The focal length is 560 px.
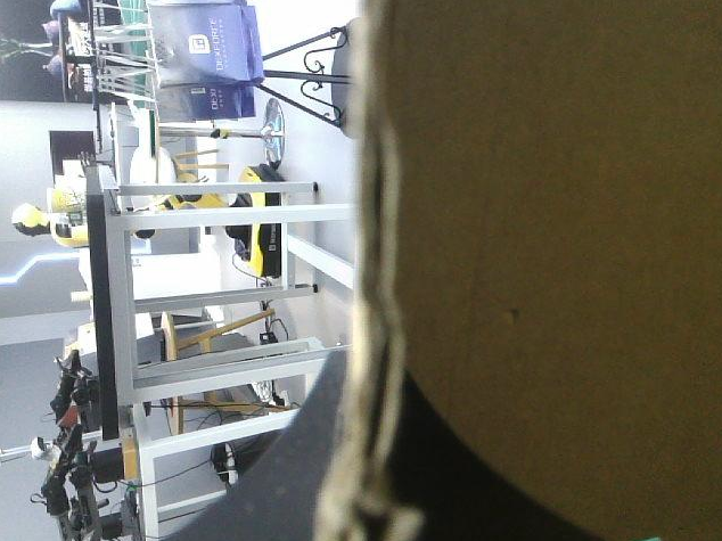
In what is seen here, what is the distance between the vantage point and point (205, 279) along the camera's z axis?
4.037 meters

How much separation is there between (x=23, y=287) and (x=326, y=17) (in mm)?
3342

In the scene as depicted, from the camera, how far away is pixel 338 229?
223.0cm

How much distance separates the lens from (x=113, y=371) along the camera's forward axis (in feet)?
5.030

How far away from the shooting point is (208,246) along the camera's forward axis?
4210mm

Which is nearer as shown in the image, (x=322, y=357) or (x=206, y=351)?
(x=322, y=357)

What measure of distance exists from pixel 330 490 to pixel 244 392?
315.2 centimetres

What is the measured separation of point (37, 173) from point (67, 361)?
2.686 metres

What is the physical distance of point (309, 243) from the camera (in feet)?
7.849

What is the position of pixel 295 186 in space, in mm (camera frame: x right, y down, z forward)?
(-301, -388, 2566)

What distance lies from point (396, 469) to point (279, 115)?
289.1 cm

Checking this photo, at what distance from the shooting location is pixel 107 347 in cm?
152.2

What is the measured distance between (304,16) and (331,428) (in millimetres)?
2453

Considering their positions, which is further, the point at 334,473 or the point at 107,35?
the point at 107,35

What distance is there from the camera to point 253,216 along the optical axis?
1696 millimetres

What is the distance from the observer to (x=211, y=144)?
3753 millimetres

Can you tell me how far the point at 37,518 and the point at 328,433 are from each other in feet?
10.719

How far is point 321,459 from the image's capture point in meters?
0.078

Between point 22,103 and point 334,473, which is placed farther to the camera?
point 22,103

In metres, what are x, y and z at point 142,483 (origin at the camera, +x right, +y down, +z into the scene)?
(-0.621, 0.606, 1.650)

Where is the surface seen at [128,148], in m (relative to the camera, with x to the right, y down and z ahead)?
(-1.333, -0.700, 3.208)

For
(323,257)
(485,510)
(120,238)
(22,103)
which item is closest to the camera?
(485,510)

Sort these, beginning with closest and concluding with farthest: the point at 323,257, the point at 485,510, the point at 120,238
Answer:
1. the point at 485,510
2. the point at 120,238
3. the point at 323,257
